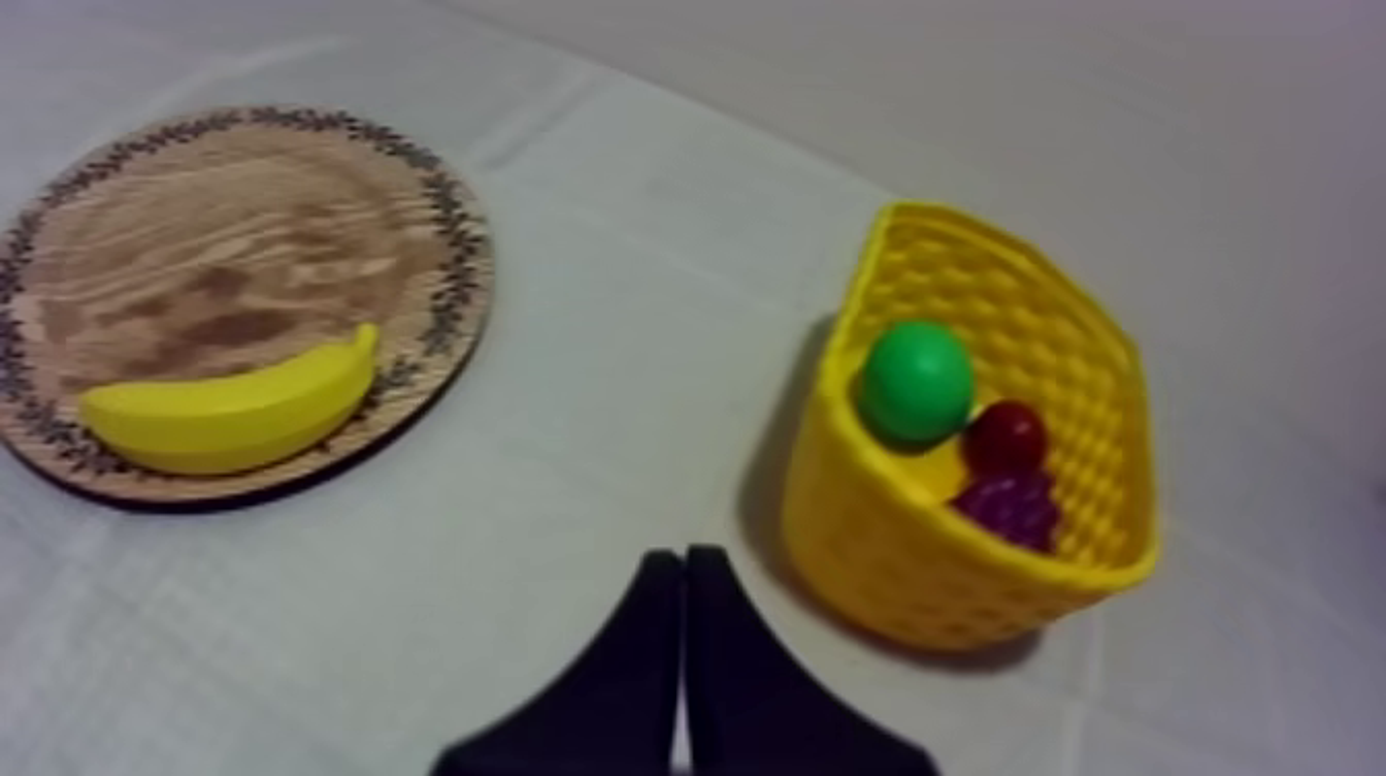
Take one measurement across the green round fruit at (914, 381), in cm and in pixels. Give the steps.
Physical size: about 6.9 cm
Endpoints: (914, 320), (914, 448)
Apparent size = 448 - 320 = 128 px
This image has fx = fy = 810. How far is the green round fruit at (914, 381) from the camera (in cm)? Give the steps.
Distance = focal length * physical size / apparent size = 810 * 6.9 / 128 = 43.7 cm
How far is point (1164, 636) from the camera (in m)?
0.41
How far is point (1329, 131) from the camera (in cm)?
48.1
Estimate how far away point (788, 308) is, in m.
0.48
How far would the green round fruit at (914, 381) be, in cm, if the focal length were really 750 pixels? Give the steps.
Distance = focal length * physical size / apparent size = 750 * 6.9 / 128 = 40.4 cm
